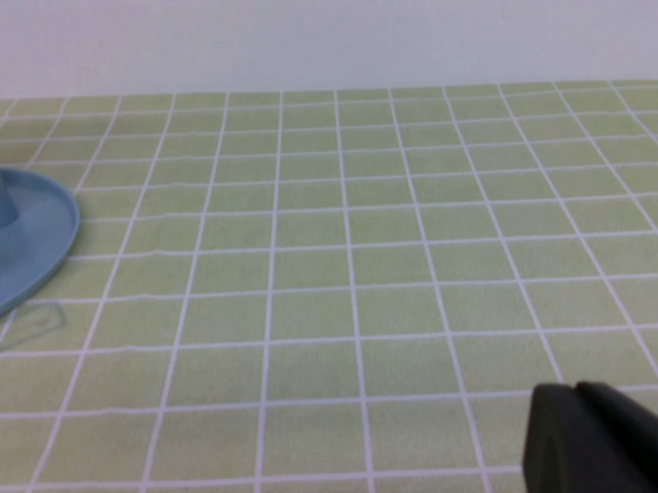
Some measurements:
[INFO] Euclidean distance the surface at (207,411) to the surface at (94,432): 2.1 in
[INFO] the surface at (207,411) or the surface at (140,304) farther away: the surface at (140,304)
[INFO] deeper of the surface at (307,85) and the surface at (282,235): the surface at (307,85)
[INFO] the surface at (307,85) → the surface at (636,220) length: 11.4 in
